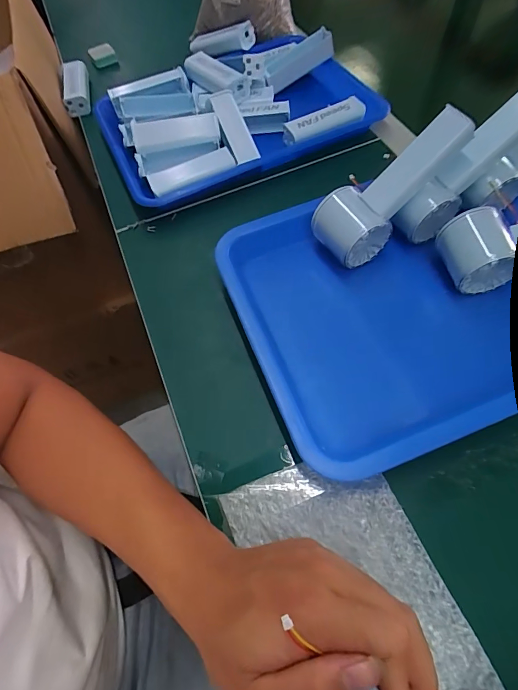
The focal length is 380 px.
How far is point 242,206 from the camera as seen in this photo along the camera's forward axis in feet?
1.509

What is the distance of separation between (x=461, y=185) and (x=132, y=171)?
0.357 metres

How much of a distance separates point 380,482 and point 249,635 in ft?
0.457

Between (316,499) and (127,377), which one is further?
(127,377)

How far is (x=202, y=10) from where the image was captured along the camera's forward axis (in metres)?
0.571

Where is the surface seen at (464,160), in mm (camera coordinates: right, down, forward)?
(184, -166, 336)

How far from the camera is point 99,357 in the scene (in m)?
0.924

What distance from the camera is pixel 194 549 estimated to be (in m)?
0.241

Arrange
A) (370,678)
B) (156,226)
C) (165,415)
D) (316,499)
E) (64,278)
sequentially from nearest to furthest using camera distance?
(370,678)
(316,499)
(156,226)
(165,415)
(64,278)

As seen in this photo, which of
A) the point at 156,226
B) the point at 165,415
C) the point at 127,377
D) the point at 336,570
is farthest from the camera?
the point at 127,377

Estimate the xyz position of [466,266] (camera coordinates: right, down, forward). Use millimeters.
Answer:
(179, -68, 324)

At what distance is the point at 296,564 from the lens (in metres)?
0.210

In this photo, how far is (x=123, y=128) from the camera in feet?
1.538

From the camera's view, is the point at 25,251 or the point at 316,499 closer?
the point at 316,499

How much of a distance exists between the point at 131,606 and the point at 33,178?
0.476 m

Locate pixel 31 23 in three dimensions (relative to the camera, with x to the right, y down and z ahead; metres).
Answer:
(-0.354, -0.500, 0.583)

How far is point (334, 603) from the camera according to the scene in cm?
18.7

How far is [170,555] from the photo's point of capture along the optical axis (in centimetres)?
23.9

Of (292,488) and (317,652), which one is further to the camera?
(292,488)

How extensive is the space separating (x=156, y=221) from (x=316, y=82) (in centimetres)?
31.9

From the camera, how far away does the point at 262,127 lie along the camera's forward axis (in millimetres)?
486

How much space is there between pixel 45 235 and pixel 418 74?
934 millimetres

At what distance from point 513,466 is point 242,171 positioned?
0.395m
